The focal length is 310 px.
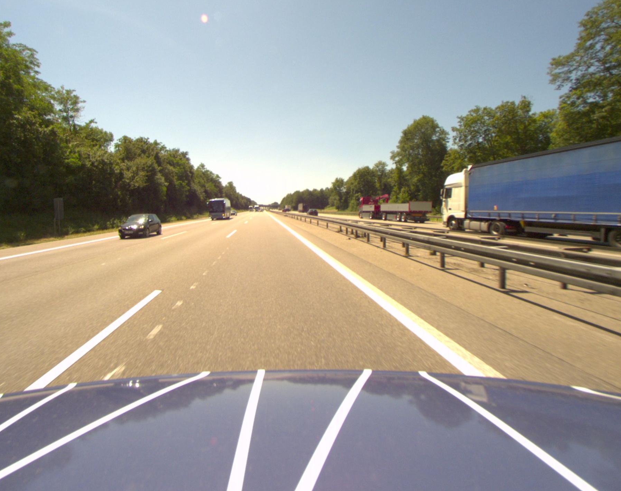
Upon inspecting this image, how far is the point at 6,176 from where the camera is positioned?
18.5 m

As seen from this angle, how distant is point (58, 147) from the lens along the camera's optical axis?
21948mm

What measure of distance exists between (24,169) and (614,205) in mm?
32311

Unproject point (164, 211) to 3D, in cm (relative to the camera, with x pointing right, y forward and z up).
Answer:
(-2646, 5240, 596)

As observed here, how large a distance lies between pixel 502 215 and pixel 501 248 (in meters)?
11.6

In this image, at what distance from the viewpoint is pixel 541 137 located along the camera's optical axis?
66.3 m

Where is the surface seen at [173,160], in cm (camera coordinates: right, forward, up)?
(-2968, 6174, 1797)

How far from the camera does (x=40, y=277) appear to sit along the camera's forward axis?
7443mm

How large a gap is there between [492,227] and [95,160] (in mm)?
33391

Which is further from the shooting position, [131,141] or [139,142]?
[139,142]

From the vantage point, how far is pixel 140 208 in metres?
41.5

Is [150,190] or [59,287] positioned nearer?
[59,287]

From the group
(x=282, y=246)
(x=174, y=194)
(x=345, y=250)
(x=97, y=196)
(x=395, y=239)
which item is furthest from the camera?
(x=174, y=194)

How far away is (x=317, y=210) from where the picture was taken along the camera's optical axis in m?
57.1

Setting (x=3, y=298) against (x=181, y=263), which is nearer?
(x=3, y=298)

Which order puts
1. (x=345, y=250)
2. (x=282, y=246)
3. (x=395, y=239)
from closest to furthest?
(x=395, y=239) → (x=345, y=250) → (x=282, y=246)

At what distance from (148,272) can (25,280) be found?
10.1 feet

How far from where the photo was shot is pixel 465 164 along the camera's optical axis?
229 ft

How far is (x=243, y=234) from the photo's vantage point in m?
19.9

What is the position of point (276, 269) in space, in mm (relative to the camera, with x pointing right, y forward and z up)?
(-1029, 8648, -633)

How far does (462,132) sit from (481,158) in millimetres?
8072

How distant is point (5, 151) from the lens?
17.4m

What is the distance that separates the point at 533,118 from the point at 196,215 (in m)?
68.5
